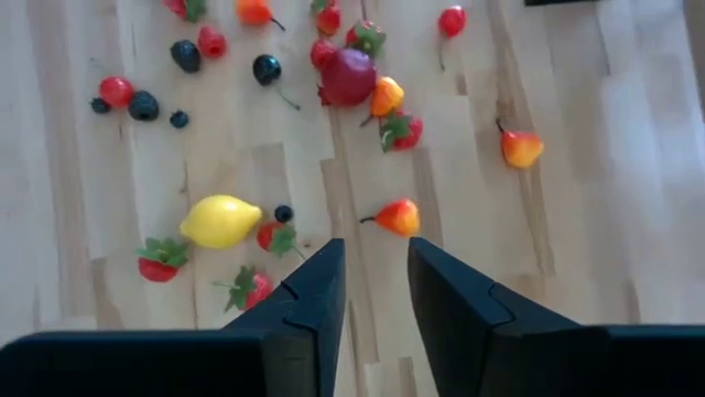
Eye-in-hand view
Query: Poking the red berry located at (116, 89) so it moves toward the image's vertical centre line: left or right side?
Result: left
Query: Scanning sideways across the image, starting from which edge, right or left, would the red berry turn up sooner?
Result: left
